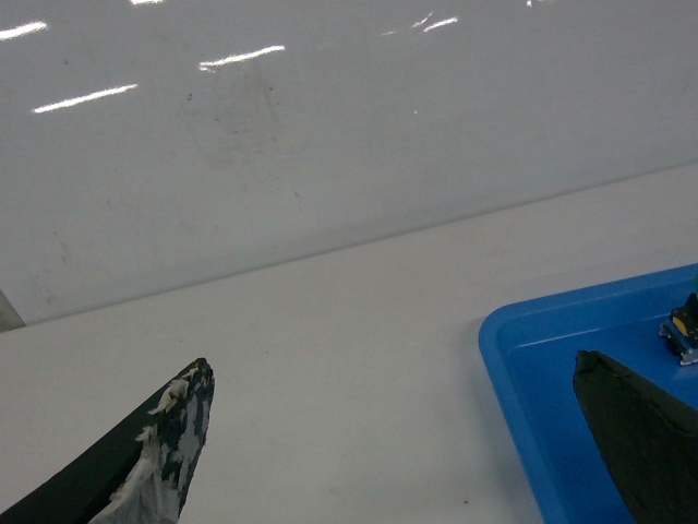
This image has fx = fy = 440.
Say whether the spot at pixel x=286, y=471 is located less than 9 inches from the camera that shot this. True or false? false
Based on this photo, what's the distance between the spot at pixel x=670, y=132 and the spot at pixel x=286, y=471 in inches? 21 inches
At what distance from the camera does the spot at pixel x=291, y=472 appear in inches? 13 inches
